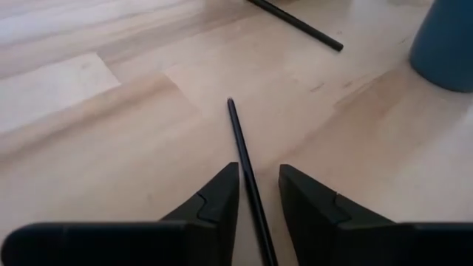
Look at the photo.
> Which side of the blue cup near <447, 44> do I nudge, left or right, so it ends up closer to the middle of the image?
right
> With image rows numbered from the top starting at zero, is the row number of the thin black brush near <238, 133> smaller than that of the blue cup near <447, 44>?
no
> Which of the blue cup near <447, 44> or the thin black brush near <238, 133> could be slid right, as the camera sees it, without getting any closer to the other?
the blue cup
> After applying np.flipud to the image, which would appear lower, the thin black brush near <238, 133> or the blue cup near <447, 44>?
the blue cup
